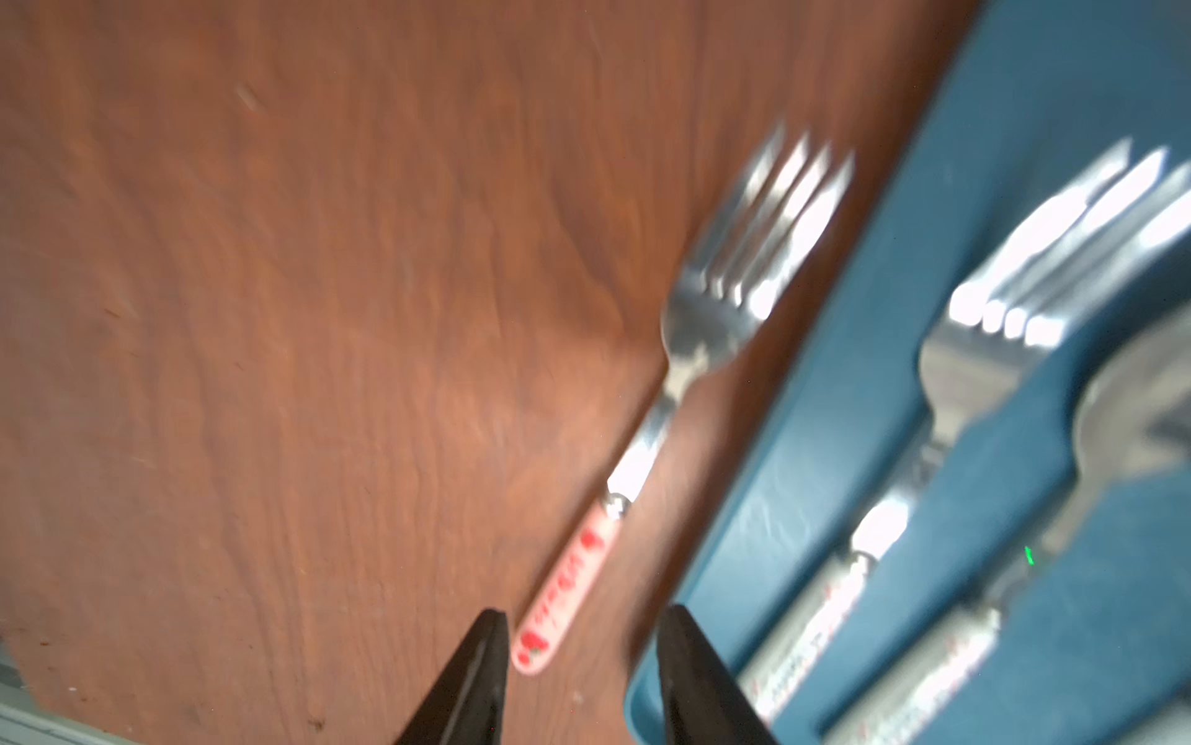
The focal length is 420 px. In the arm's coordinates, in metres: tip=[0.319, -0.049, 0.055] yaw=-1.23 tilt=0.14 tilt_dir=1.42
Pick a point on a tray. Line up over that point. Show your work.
Tray: at (1069, 73)
Going straight down, the gripper lands at: (606, 493)
Offset right in the image ≈ 0.087 m
Offset up in the image ≈ 0.101 m
Image right, in the arm's axes = (cos(yaw), sin(yaw)) = (cos(-1.23), sin(-1.23)) = (0.334, -0.942)
Image up, in the arm's axes = (-sin(yaw), cos(yaw)) = (0.942, 0.334)
Move = offset right * image right + offset up * image up = 0.087 * (0.334, -0.942) + 0.101 * (0.942, 0.334) = (0.124, -0.048) m
New position = tip + move = (0.319, -0.049) + (0.124, -0.048) = (0.443, -0.097) m
Length of the move = sqrt(0.124^2 + (-0.048)^2) = 0.133 m
Lined up before moving (within 0.02 m)? 0.133 >= 0.02, so no
